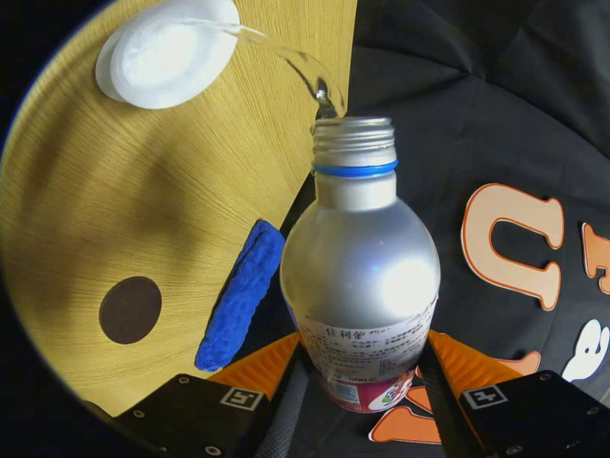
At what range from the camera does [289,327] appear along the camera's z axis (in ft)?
1.434

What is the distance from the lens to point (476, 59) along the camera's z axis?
371 millimetres

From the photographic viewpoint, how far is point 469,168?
44.1cm

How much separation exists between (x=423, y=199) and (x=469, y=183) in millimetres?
118

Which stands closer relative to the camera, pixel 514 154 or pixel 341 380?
pixel 341 380

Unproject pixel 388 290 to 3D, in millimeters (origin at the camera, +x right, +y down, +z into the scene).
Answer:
(23, 20, 66)

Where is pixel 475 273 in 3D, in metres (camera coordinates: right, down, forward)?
(0.302, 0.096, 0.374)

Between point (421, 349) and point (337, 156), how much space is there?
0.319 feet

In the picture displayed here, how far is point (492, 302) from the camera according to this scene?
13.62 inches

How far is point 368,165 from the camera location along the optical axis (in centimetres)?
6.5

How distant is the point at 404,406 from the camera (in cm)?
31.9

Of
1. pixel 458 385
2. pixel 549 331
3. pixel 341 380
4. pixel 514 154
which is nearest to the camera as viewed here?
pixel 458 385

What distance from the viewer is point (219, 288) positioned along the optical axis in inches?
14.11

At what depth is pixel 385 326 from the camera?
0.226 ft

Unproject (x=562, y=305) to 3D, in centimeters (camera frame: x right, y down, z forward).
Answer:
(54.2, 20.9, 30.4)

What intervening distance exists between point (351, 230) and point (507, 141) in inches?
24.43

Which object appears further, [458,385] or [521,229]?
[521,229]

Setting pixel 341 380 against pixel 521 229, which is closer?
pixel 341 380

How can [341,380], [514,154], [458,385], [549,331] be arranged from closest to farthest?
1. [458,385]
2. [341,380]
3. [549,331]
4. [514,154]

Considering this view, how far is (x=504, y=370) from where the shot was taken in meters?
0.062

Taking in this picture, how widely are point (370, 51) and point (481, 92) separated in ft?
0.994

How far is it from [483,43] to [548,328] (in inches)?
30.79

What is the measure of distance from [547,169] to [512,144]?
124 millimetres
